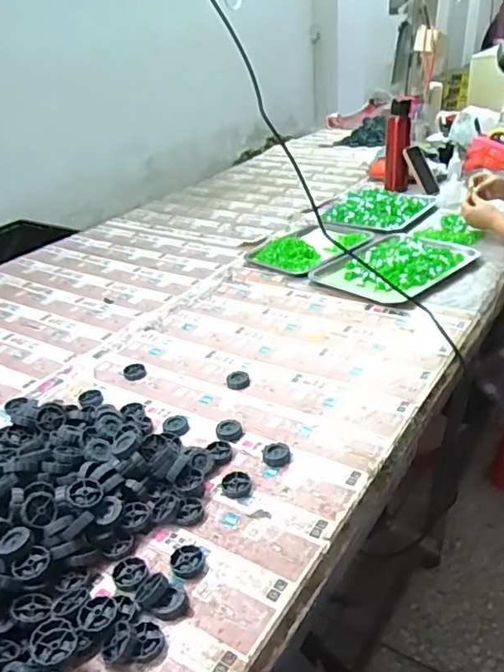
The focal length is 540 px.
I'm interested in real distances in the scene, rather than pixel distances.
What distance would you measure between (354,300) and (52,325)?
2.230 ft

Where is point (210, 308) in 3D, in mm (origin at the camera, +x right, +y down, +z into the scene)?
(-91, -56, 1209)

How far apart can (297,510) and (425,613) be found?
843 mm

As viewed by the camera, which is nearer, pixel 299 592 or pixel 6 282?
pixel 299 592

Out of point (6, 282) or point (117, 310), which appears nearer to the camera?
point (117, 310)

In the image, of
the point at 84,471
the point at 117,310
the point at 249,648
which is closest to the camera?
the point at 249,648

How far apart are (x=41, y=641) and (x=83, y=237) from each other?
1.526 m

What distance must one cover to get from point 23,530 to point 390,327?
724 millimetres

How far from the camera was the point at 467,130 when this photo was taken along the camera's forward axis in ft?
6.396

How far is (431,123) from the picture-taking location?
7.140 ft

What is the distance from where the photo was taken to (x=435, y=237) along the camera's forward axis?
4.485ft

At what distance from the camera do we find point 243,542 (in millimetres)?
625

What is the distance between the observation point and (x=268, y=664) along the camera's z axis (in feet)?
1.649

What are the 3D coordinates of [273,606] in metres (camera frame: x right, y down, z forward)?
(0.023, 0.288, 0.539)

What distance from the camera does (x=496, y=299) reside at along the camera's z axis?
1107 mm

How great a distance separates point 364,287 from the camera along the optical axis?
3.919 feet

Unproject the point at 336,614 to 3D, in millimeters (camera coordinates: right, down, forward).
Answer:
(211, 699, 1259)

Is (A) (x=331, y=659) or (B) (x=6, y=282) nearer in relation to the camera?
(A) (x=331, y=659)

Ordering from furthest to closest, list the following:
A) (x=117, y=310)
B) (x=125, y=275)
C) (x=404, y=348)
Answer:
(x=125, y=275) → (x=117, y=310) → (x=404, y=348)

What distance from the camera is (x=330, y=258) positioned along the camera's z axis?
134.7 centimetres

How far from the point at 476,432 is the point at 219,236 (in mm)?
1000

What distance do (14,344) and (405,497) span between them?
1.097 metres

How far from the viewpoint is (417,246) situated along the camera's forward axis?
1332mm
